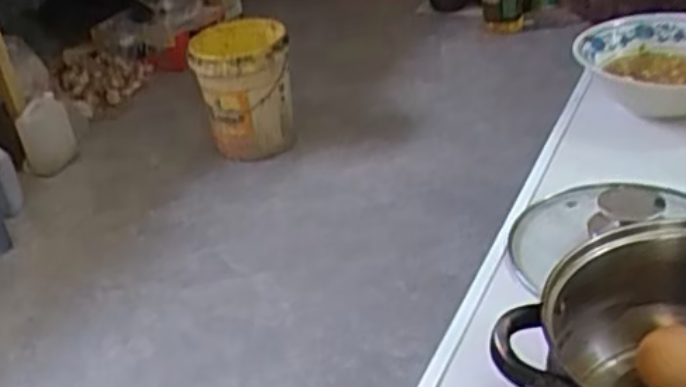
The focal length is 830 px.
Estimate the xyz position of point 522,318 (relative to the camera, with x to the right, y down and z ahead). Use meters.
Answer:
(0.117, 0.082, 0.543)

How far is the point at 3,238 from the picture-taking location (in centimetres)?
243.8

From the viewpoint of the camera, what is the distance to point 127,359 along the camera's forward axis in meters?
2.004

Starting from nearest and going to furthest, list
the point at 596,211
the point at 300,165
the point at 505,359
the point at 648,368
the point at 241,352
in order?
the point at 505,359 → the point at 648,368 → the point at 596,211 → the point at 241,352 → the point at 300,165

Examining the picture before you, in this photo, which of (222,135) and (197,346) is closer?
(197,346)

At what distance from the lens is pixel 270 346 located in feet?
6.227

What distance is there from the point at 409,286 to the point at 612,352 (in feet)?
4.448

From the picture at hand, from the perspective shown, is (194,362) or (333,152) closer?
(194,362)

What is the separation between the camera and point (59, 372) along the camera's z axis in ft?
6.435

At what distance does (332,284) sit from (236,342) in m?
0.267

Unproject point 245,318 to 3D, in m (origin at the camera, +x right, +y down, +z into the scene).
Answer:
(-0.234, 0.299, 1.982)

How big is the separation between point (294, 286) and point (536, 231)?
130.4cm

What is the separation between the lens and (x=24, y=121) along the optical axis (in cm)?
277.4

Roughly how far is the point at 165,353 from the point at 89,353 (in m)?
0.184

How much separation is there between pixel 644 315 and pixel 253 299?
4.842 ft

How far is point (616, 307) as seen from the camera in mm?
620

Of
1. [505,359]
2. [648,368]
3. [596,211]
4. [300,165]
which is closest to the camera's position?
[505,359]

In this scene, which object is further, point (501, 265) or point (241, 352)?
point (241, 352)

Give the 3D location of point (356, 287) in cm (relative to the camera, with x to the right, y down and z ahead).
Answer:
(3.2, 22.7, 200.1)

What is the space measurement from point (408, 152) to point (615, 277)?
1965 millimetres

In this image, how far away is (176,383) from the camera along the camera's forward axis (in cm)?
190.4

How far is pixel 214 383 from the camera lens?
1.881m

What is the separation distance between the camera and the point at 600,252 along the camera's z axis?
0.587m
